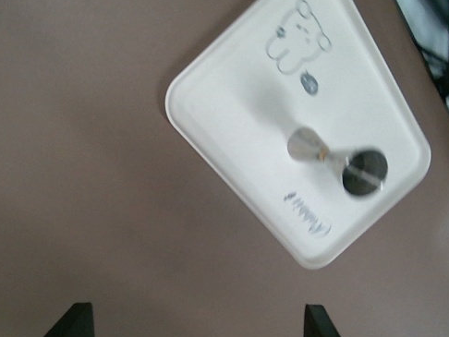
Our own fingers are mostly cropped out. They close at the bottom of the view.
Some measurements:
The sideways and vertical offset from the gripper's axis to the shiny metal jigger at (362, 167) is 13.5 centimeters right and 6.9 centimeters up.
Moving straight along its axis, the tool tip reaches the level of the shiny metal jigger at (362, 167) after 15.7 centimeters.
